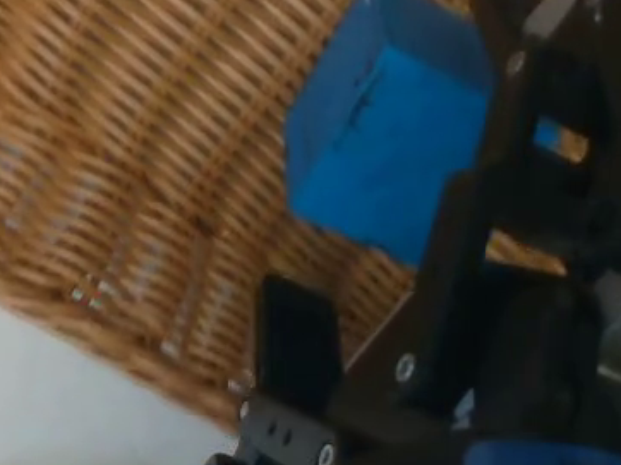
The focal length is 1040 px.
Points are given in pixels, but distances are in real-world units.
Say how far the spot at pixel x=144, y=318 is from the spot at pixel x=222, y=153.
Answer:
About 2.1 in
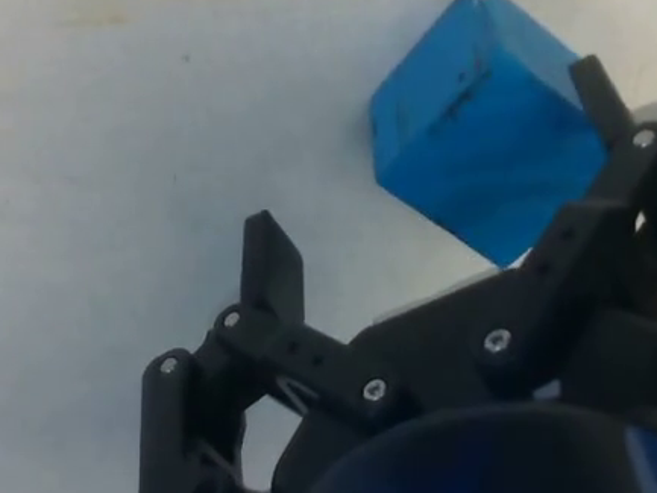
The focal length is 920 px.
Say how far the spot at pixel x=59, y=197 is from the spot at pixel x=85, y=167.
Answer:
About 0.7 in
